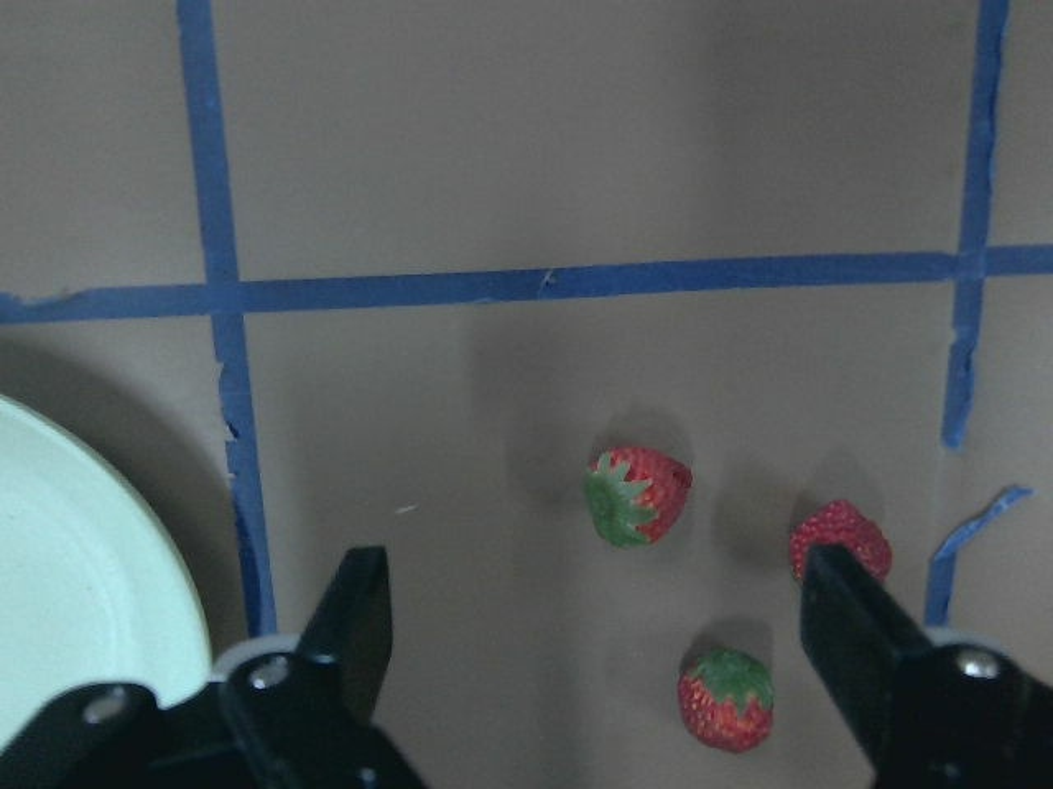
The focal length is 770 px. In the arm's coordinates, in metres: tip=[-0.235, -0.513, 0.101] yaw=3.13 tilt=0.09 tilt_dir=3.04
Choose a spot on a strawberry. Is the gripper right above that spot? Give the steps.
Strawberry: pixel (637, 489)
Going straight down, the gripper lands at: (554, 446)
Offset right in the image ≈ 0.023 m
Offset up in the image ≈ -0.007 m
Image right, in the arm's axes = (cos(yaw), sin(yaw)) = (cos(3.13), sin(3.13)) = (-1.000, 0.012)
Image up, in the arm's axes = (-sin(yaw), cos(yaw)) = (-0.012, -1.000)
Move = offset right × image right + offset up × image up = 0.023 × (-1.000, 0.012) + (-0.007) × (-0.012, -1.000) = (-0.023, 0.007) m
Goal = tip + move = (-0.235, -0.513) + (-0.023, 0.007) = (-0.258, -0.506) m
Distance to move = √((-0.023)² + 0.007²) = 0.024 m
Lined up (within 0.02 m)? 0.024 ≥ 0.02, so no
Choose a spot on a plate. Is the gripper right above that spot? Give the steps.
Plate: pixel (101, 607)
Going straight down, the gripper lands at: (554, 446)
Offset right in the image ≈ -0.147 m
Offset up in the image ≈ -0.047 m
Image right, in the arm's axes = (cos(yaw), sin(yaw)) = (cos(3.13), sin(3.13)) = (-1.000, 0.012)
Image up, in the arm's axes = (-sin(yaw), cos(yaw)) = (-0.012, -1.000)
Move = offset right × image right + offset up × image up = -0.147 × (-1.000, 0.012) + (-0.047) × (-0.012, -1.000) = (0.148, 0.045) m
Goal = tip + move = (-0.235, -0.513) + (0.148, 0.045) = (-0.087, -0.468) m
Distance to move = √(0.148² + 0.045²) = 0.155 m
Lined up (within 0.02 m)? 0.155 ≥ 0.02, so no
